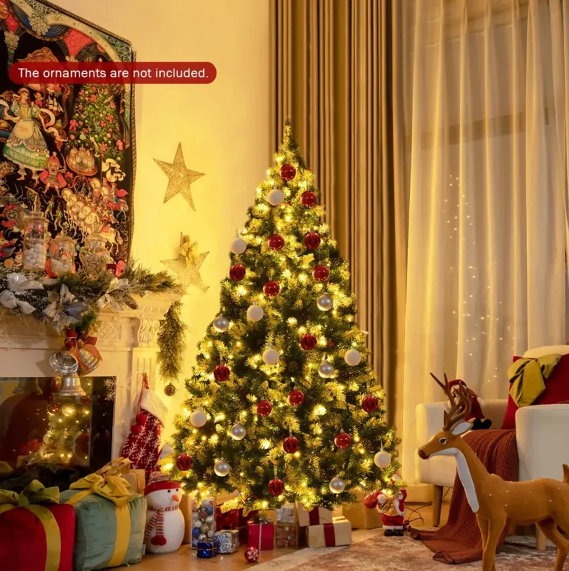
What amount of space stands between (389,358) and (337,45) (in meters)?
2.27

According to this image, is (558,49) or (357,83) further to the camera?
(357,83)

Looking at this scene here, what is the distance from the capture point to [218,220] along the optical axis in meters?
5.12

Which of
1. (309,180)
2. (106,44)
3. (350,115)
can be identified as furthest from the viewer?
(350,115)

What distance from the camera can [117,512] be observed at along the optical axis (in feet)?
9.91

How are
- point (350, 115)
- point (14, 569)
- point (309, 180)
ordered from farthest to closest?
point (350, 115), point (309, 180), point (14, 569)

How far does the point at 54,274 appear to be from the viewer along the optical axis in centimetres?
362

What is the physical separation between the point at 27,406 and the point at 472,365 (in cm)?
256

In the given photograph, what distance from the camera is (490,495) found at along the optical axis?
2699 mm

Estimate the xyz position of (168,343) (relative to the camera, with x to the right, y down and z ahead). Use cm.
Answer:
(-69, 34, 434)

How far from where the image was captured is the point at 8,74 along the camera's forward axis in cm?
376

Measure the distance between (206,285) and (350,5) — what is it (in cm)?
223

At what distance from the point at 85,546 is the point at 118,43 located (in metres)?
2.92

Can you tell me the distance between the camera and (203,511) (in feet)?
10.8

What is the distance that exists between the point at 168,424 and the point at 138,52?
2357 millimetres

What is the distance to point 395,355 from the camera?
4.79 m

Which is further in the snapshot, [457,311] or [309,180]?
[457,311]

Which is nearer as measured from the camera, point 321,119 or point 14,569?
point 14,569

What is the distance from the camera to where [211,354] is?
11.4 ft

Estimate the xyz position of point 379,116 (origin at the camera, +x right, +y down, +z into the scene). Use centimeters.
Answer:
(64, -114, 493)

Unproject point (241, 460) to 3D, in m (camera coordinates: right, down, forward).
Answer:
(-0.20, 0.80, 3.33)

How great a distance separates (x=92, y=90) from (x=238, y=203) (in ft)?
4.75

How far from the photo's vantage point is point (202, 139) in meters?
5.03
